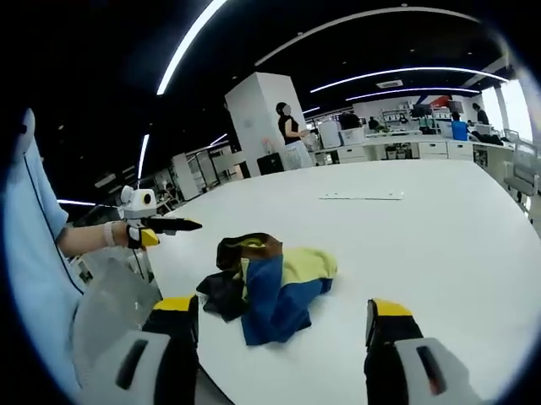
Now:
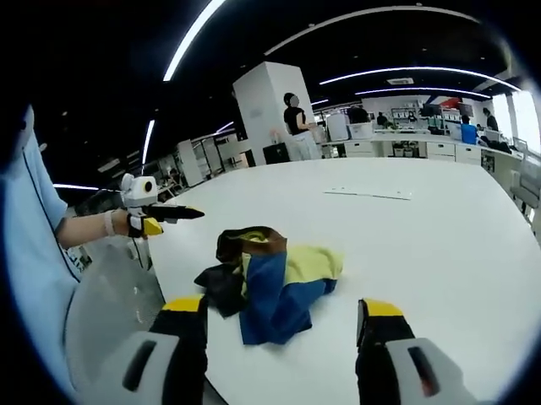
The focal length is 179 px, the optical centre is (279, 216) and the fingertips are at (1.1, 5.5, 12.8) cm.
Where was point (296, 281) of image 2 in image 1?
[293, 282]
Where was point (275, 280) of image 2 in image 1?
[273, 282]
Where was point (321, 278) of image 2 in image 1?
[318, 278]
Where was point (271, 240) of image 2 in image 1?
[268, 244]
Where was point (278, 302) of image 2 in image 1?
[277, 302]
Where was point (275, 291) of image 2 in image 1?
[274, 292]
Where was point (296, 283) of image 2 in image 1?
[293, 284]
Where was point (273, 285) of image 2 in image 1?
[271, 287]
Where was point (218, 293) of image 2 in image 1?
[219, 298]
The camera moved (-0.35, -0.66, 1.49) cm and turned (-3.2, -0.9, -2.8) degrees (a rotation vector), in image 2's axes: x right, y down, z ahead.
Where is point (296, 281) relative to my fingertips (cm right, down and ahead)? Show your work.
Same point in image 1: (293, 282)
Lens distortion: small
With the camera's turn undone = (293, 282) rotated by (3.2, 0.9, 2.8) degrees = (293, 272)
Shift in y = 272 - 281 = -9 px, too small to triangulate
Depth ≈ 22.2 cm
Right of the camera ≈ 2.2 cm
Down from the camera ≈ 8.5 cm
Offset = (right, down, depth) - fingertips = (2.2, 8.5, 22.2) - (1.1, 5.5, 12.8) = (1.1, 3.0, 9.4) cm
Between the fingers? no
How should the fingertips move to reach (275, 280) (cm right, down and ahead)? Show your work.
Same point in image 1: (273, 282)
Lens distortion: small
With the camera's turn undone = (273, 282) rotated by (3.2, 0.9, 2.8) degrees = (273, 271)
Shift in y = 271 - 280 = -9 px, too small to triangulate
Depth ≈ 20.1 cm
Right of the camera ≈ -0.4 cm
Down from the camera ≈ 7.6 cm
Offset = (right, down, depth) - fingertips = (-0.4, 7.6, 20.1) - (1.1, 5.5, 12.8) = (-1.5, 2.1, 7.3) cm
Between the fingers? no
